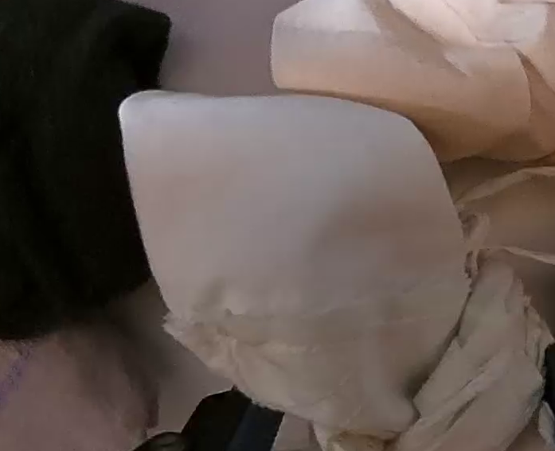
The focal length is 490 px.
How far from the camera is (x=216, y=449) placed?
7.9cm

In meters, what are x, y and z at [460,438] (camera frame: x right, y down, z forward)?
(0.034, 0.043, 0.086)

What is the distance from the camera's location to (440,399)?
86 millimetres

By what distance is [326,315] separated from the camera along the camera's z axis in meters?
0.087

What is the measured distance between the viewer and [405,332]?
0.293ft

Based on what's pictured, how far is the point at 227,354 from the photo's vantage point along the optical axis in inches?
3.52

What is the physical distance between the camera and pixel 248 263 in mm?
86

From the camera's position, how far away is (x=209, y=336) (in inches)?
3.51

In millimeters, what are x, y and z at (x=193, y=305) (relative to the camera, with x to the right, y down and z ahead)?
(-16, 14, 89)

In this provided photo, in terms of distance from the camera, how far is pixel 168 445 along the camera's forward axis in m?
0.080

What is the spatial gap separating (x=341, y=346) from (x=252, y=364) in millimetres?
17

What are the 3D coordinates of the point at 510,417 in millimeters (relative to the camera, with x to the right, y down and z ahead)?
(45, 40, 86)

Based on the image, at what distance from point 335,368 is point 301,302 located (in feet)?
0.046

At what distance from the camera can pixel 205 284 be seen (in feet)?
0.288
